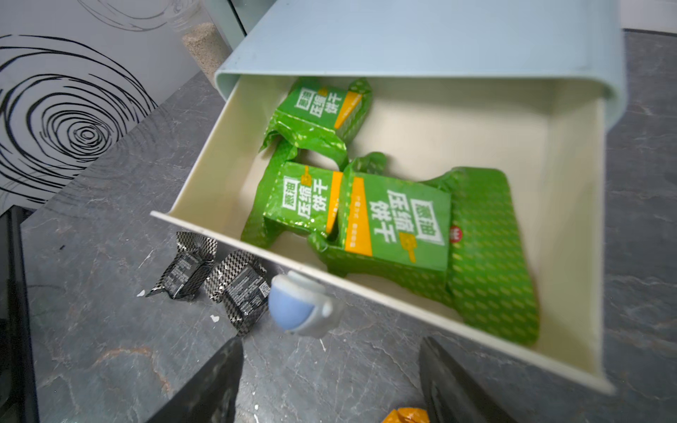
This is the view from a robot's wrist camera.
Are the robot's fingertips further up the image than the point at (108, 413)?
Yes

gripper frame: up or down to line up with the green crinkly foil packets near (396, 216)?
Up

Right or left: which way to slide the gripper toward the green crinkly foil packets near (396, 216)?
Right

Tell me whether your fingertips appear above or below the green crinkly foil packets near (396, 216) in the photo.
Below

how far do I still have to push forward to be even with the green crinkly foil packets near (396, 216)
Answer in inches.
About 0.8 in

